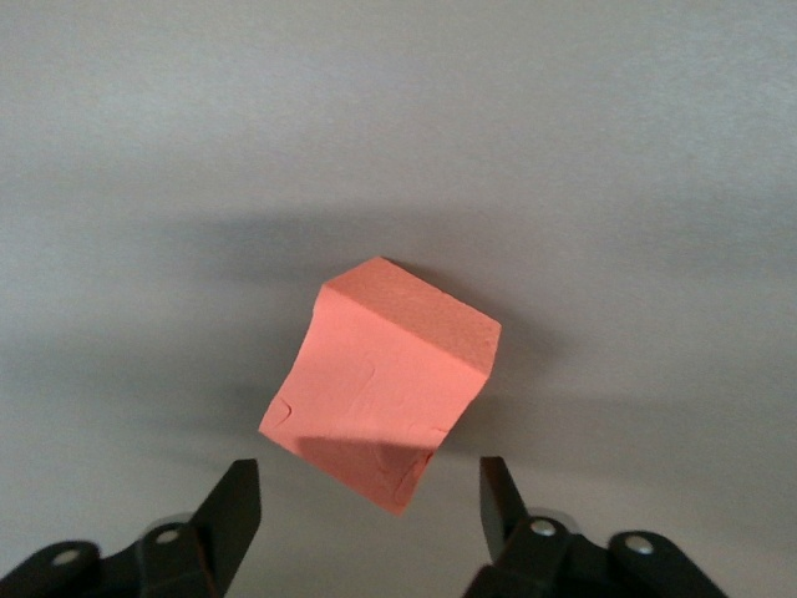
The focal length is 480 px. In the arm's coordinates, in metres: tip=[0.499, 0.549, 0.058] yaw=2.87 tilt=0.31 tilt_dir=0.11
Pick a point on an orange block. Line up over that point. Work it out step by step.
Orange block: pixel (396, 355)
Spot straight below the gripper: (369, 476)
Error right in the image: about 0.010 m
Error up in the image: about 0.044 m
Image right, in the arm's axes = (cos(yaw), sin(yaw)) = (cos(2.87), sin(2.87)) = (-0.963, 0.268)
Image up, in the arm's axes = (-sin(yaw), cos(yaw)) = (-0.268, -0.963)
Move = error right * image right + error up * image up = 0.010 * (-0.963, 0.268) + 0.044 * (-0.268, -0.963) = (-0.021, -0.040) m
Target = tip + move = (0.499, 0.549) + (-0.021, -0.040) = (0.478, 0.509) m
Length of the move = sqrt((-0.021)^2 + (-0.040)^2) = 0.045 m
Lined up before moving (within 0.02 m)? 0.045 >= 0.02, so no
